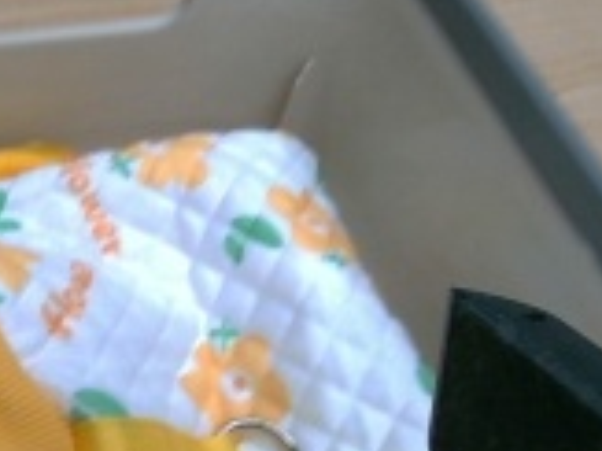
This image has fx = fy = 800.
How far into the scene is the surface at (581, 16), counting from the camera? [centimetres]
It's roughly 38.5 centimetres from the lens.
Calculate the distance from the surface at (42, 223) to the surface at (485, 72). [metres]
Around 0.114 metres.
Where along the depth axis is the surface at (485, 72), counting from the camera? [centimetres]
Close to 20.6 centimetres.
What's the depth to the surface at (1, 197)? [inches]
Maybe 7.8 inches.
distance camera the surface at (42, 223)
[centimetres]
About 20.0 centimetres from the camera.
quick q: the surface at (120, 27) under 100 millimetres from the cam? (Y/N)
N
